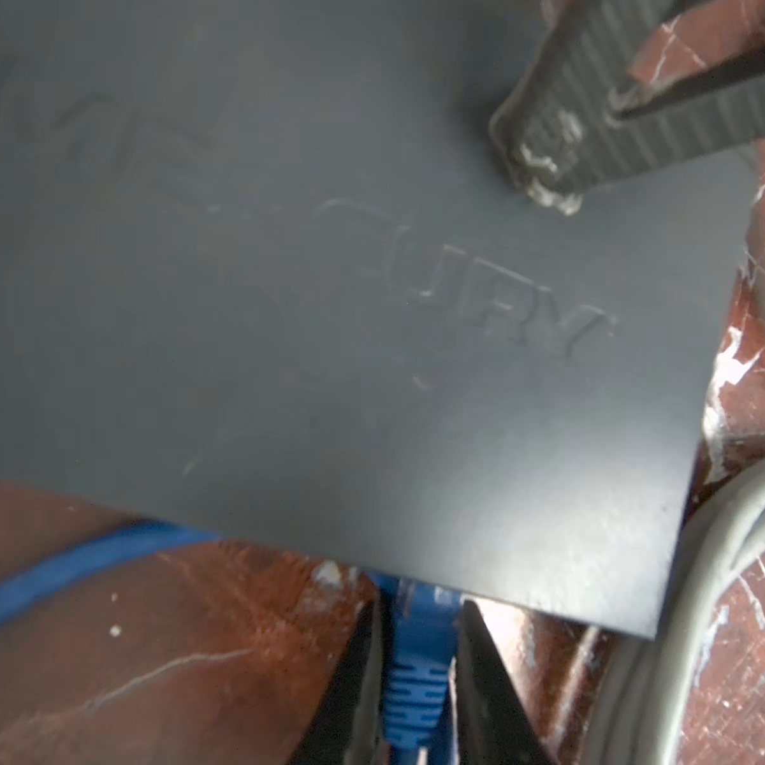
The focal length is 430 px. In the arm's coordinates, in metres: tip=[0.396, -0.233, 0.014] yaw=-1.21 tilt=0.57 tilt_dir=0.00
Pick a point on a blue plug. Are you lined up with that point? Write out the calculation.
Blue plug: at (416, 668)
Spot straight below the gripper: (415, 629)
Gap right in the picture ≈ -0.003 m
Gap up in the picture ≈ -0.001 m
Picture right, in the arm's axes = (cos(yaw), sin(yaw)) = (cos(-1.21), sin(-1.21)) = (0.353, -0.936)
Picture up, in the arm's axes = (-sin(yaw), cos(yaw)) = (0.936, 0.353)
Move = gap right · picture right + gap up · picture up = -0.003 · (0.353, -0.936) + (-0.001) · (0.936, 0.353) = (-0.002, 0.002) m
Goal = tip + move = (0.396, -0.233) + (-0.002, 0.002) = (0.394, -0.231) m
Distance to move = √((-0.002)² + 0.002²) = 0.003 m
Lined up (within 0.02 m)? 0.003 < 0.02, so yes
